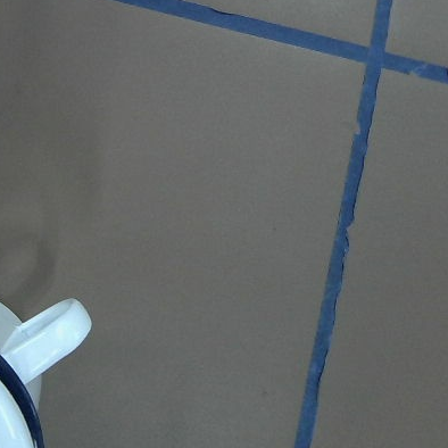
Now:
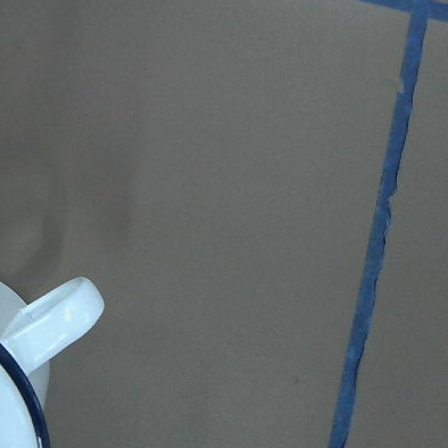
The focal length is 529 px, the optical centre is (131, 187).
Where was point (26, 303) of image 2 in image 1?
[22, 321]
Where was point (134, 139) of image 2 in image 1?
[120, 173]
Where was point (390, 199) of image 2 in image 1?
[348, 229]
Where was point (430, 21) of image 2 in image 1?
[383, 70]
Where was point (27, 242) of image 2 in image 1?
[22, 266]
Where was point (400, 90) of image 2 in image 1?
[357, 131]
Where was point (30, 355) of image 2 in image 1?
[26, 368]
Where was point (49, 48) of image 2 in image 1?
[44, 92]
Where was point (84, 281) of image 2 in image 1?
[74, 303]
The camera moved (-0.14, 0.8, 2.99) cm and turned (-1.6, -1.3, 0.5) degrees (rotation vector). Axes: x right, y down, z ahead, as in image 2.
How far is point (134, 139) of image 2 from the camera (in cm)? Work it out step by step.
In image 1: (120, 173)
Lens distortion: small
With the camera's turn undone = (120, 173) rotated by (1.6, 1.3, -0.5) degrees = (132, 158)
Parallax in y = 158 − 139 = 19 px
Pixels from centre = 158 − 187 = -29 px
Depth = (focal length × move down − pixels from centre × move ahead) / parallax = (529 × 0.8 − (-29) × 2.99) / 19 = (423.2 − (-86.71)) / 19 = 509.91 / 19 = 26.8 cm
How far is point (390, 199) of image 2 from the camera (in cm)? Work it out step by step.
In image 1: (348, 229)
Lens distortion: small
With the camera's turn undone = (348, 229) rotated by (1.6, 1.3, -0.5) degrees = (362, 213)
Parallax in x = 362 − 390 = -28 px
Pixels from centre = 362 − 131 = 231 px
Depth = (focal length × move right − pixels from centre × move ahead) / parallax = (529 × (-0.14) − 231 × 2.99) / (-28) = (-74.06 − 690.69) / (-28) = -764.75 / (-28) = 27.3 cm
